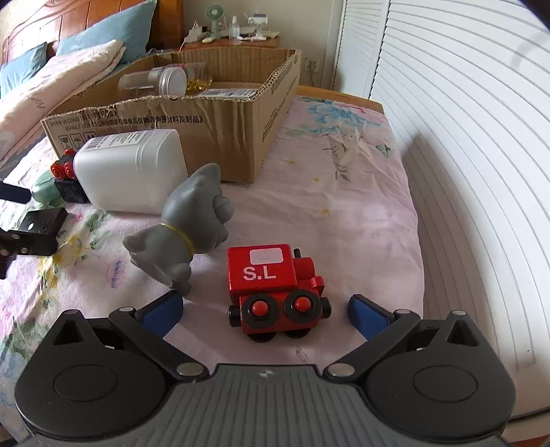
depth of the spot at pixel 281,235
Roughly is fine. I'd say 18 cm.
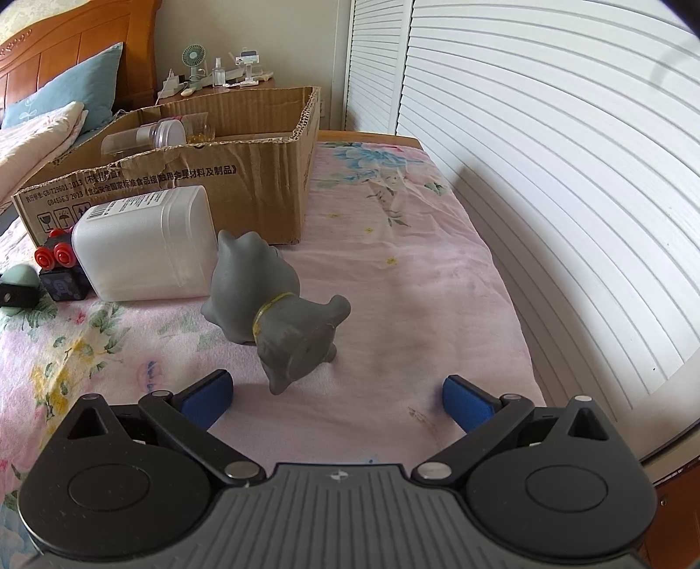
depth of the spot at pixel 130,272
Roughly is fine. I'd say 16 cm.
